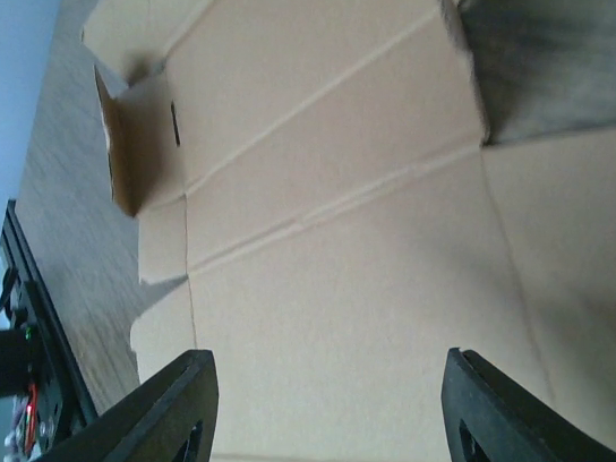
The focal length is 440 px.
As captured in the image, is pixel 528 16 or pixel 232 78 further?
pixel 232 78

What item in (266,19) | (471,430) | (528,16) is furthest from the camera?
(266,19)

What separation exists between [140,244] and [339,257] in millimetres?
176

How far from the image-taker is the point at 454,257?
0.448 ft

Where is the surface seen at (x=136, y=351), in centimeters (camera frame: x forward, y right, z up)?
(29.4, -11.2, -7.9)

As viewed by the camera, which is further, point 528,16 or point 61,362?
point 61,362

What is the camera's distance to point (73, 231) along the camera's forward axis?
413mm

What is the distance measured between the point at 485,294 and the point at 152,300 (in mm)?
219

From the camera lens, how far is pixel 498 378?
2.95 inches

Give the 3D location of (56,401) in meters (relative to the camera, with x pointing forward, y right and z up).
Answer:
(0.370, -0.206, -0.140)

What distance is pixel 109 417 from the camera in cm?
6.5

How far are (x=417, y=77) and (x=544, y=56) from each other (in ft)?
0.139

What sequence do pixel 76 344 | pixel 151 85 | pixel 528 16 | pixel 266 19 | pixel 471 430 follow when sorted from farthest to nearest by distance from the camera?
1. pixel 76 344
2. pixel 151 85
3. pixel 266 19
4. pixel 528 16
5. pixel 471 430

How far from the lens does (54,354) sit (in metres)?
0.401

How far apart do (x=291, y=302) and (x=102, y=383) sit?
0.720 ft

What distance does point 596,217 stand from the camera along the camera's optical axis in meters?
0.109

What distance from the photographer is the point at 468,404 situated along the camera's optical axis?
0.262 ft

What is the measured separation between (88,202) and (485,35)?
35.6 cm

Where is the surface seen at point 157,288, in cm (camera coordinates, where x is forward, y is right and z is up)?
(28.0, -9.4, -3.6)

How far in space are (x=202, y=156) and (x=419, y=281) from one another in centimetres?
15.7

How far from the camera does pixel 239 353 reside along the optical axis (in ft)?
0.698

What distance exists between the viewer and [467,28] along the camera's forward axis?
0.139 m

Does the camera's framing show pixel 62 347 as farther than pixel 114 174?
Yes
